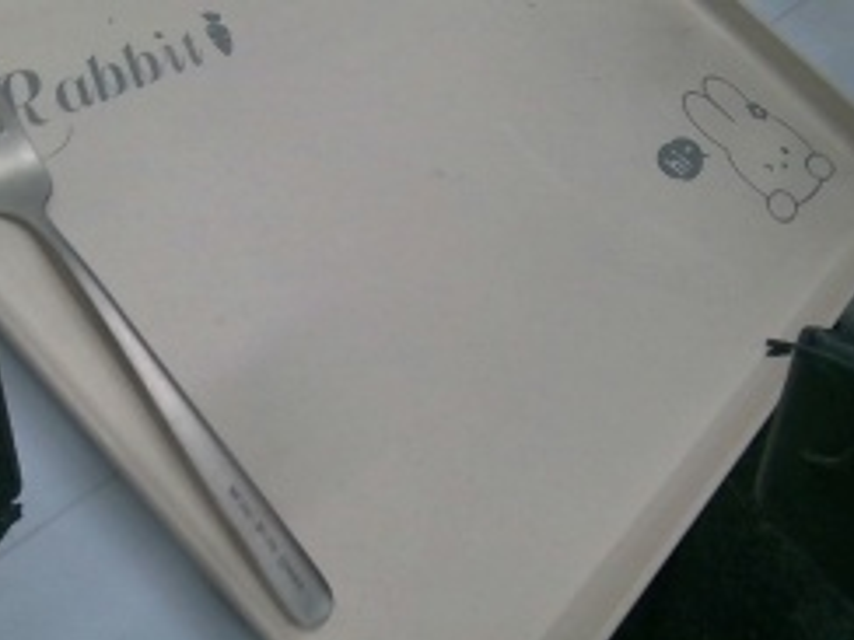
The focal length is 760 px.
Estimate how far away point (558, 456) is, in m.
0.22
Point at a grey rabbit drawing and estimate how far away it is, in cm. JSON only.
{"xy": [782, 166], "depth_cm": 33.4}
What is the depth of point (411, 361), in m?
0.22
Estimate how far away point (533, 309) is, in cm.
24.7
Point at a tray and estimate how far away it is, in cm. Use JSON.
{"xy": [456, 222], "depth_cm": 25.4}
